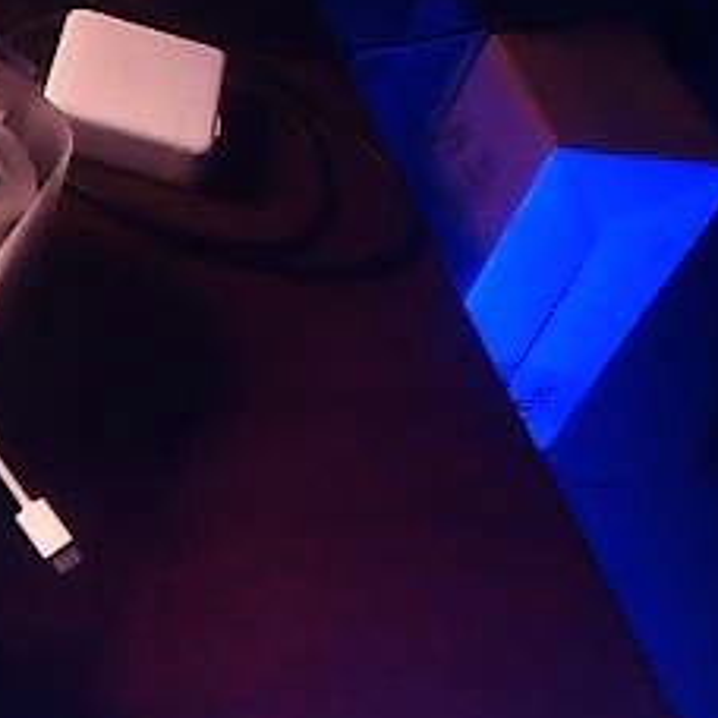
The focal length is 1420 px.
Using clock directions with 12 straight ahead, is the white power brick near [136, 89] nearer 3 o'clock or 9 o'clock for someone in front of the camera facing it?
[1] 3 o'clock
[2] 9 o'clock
1
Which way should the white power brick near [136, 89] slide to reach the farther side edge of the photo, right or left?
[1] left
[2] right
2
